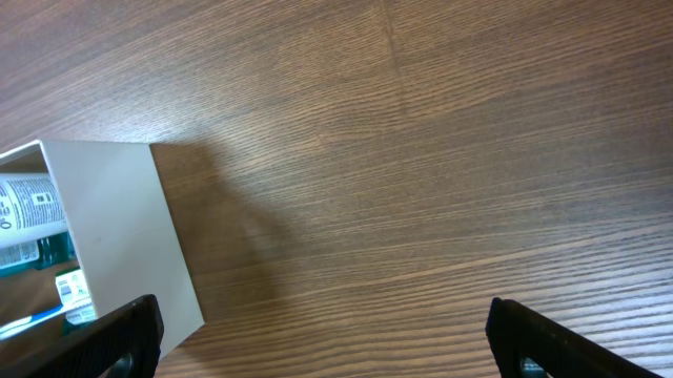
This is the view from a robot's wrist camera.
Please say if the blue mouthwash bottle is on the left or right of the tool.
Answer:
Left
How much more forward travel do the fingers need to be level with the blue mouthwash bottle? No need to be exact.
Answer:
About 19cm
